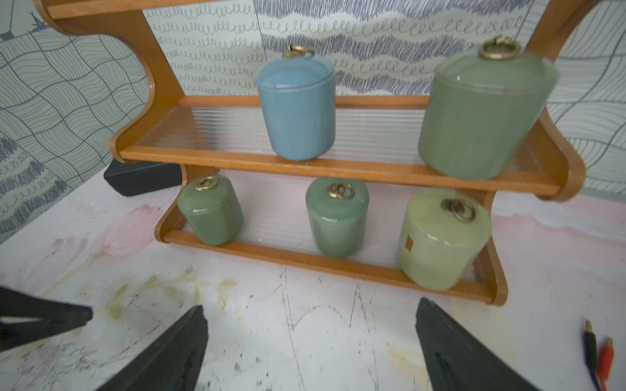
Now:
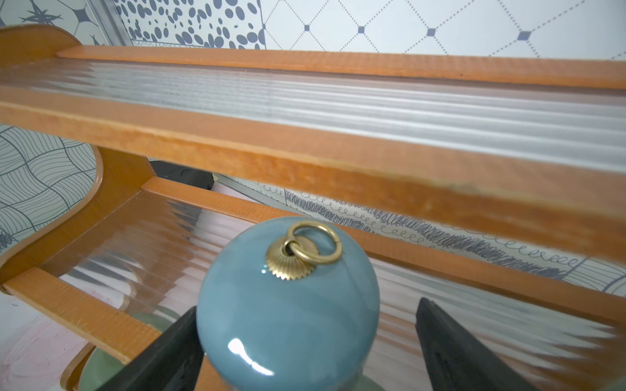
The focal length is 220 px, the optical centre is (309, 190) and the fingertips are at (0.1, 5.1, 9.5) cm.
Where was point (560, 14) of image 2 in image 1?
out of view
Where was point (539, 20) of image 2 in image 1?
out of view
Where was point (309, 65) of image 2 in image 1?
out of view
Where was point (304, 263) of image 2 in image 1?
[298, 52]
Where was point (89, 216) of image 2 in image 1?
[150, 119]
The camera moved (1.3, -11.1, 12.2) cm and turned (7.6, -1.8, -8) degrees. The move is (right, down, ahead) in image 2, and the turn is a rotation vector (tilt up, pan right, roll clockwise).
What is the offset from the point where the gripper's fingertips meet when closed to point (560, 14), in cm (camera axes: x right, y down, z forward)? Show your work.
Match in image 1: out of view, so can't triangulate
Depth by eye ≈ 15.9 cm
Right of the camera ≈ 18.3 cm
Down from the camera ≈ -12.0 cm
From the fingertips = (right, down, depth) - fingertips = (18.3, -12.0, 15.9) - (0.1, 5.1, 9.5) = (18.2, -17.1, 6.4) cm
Between the fingers? no
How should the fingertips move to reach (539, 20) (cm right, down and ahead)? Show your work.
Match in image 1: out of view, so can't triangulate
Depth by eye ≈ 16.6 cm
Right of the camera ≈ 17.4 cm
Down from the camera ≈ -12.1 cm
From the fingertips = (right, down, depth) - fingertips = (17.4, -12.1, 16.6) - (0.1, 5.1, 9.5) = (17.3, -17.2, 7.1) cm
Between the fingers? no
